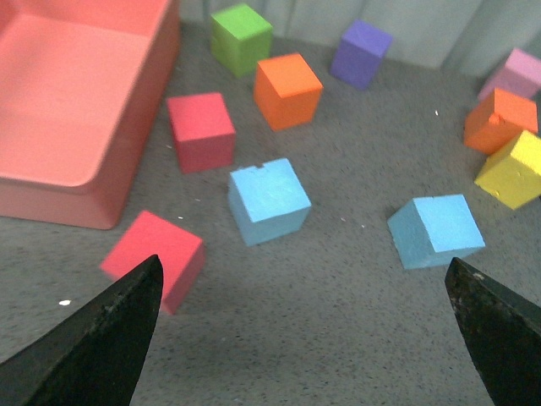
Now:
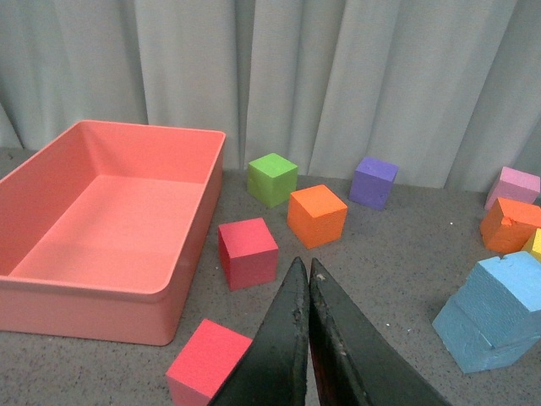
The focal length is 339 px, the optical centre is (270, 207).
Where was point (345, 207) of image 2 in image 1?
[319, 87]
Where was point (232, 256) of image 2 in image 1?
[179, 139]
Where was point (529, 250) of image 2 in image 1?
[506, 154]
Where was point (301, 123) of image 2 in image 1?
out of view
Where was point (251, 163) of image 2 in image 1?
[215, 16]
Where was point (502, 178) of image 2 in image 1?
[508, 64]
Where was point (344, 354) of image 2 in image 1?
on the gripper
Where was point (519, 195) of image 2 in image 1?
[519, 87]
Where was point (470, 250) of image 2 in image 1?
[447, 145]
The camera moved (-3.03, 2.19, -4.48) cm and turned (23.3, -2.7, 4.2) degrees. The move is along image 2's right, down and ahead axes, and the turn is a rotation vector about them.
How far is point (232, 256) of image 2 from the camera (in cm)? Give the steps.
Same point in image 1: (179, 139)
Lens distortion: small
Corrected for the turn = (179, 139) rotated by (-23.3, 2.7, -4.2) degrees = (196, 285)
Disparity in x = 196 − 232 = -36 px
Pixels from centre = 196 − 270 = -74 px
Depth = (focal length × move right − pixels from centre × move ahead) ÷ disparity = (339 × (-3.03) − (-74) × (-4.48)) ÷ (-36) = (-1027.17 − 331.52) ÷ (-36) = -1358.69 ÷ (-36) = 37.7 cm
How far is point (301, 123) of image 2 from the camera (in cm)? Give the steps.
Same point in image 1: out of view, so can't triangulate
Estimated depth ≈ 60.2 cm
